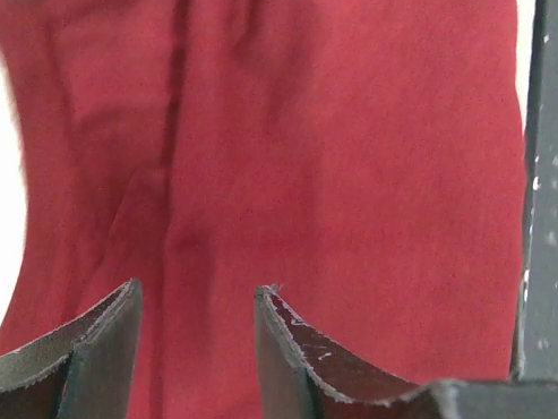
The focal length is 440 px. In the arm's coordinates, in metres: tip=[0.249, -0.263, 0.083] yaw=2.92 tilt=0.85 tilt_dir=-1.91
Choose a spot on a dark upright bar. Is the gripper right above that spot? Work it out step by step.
Dark upright bar: pixel (549, 172)
Spot straight below the gripper: (186, 275)
Error right in the picture ≈ 0.205 m
Error up in the picture ≈ 0.055 m
Picture right, in the arm's axes = (cos(yaw), sin(yaw)) = (cos(2.92), sin(2.92)) = (-0.976, 0.220)
Picture up, in the arm's axes = (-sin(yaw), cos(yaw)) = (-0.220, -0.976)
Move = error right × picture right + error up × picture up = 0.205 × (-0.976, 0.220) + 0.055 × (-0.220, -0.976) = (-0.212, -0.009) m
Goal = tip + move = (0.249, -0.263) + (-0.212, -0.009) = (0.037, -0.272) m
Length of the move = √((-0.212)² + (-0.009)²) = 0.212 m
Lined up (within 0.02 m)? 0.212 ≥ 0.02, so no
